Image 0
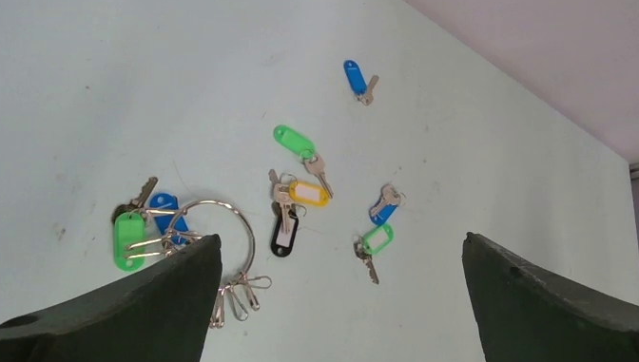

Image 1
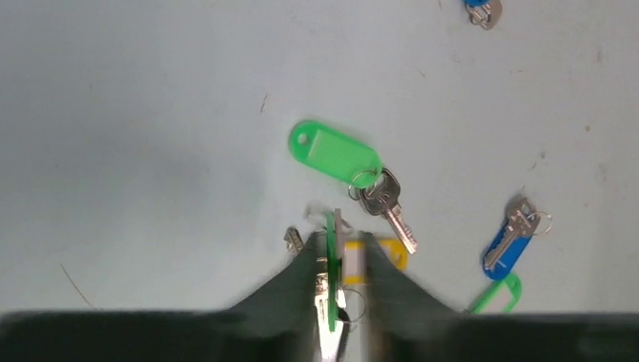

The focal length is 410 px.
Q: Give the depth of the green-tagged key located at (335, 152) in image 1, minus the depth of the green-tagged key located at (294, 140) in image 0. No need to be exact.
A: -242 mm
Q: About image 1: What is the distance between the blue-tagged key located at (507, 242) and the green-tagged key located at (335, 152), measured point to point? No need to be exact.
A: About 131 mm
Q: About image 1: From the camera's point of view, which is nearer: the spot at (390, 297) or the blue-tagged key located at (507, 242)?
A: The spot at (390, 297)
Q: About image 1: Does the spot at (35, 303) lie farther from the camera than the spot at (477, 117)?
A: Nope
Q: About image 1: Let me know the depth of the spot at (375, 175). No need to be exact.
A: About 217 mm
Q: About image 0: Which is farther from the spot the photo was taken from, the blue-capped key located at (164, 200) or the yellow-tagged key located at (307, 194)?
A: The yellow-tagged key
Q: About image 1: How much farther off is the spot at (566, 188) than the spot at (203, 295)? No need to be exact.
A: About 80 mm
